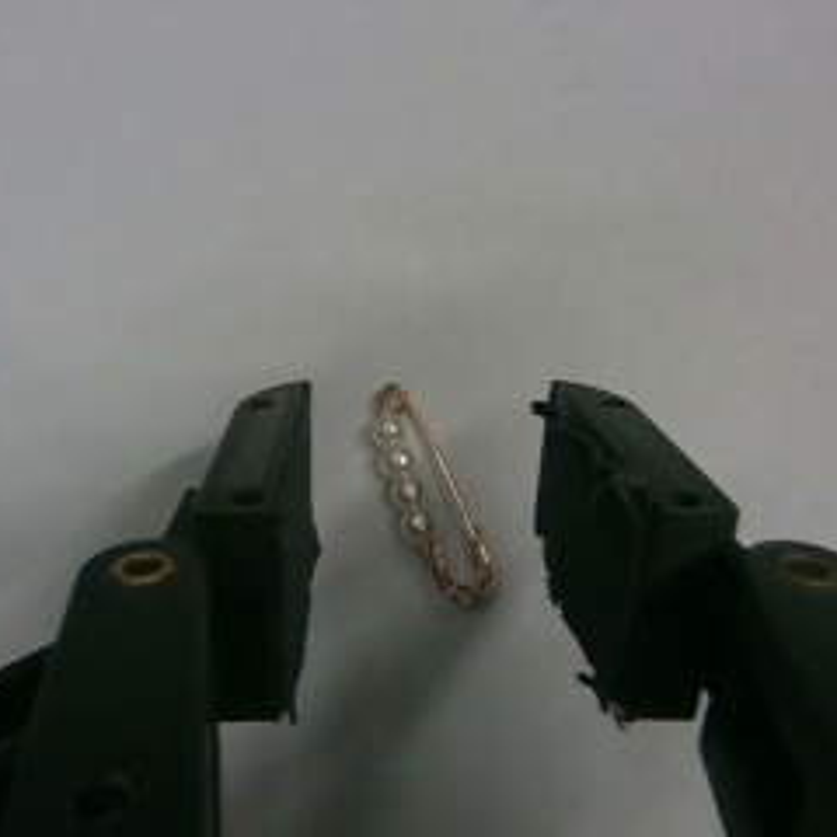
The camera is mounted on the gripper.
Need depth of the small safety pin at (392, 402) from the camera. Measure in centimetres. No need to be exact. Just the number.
13
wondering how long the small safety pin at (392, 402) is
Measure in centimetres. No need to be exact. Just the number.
4
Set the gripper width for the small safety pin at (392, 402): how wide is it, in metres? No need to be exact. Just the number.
0.01
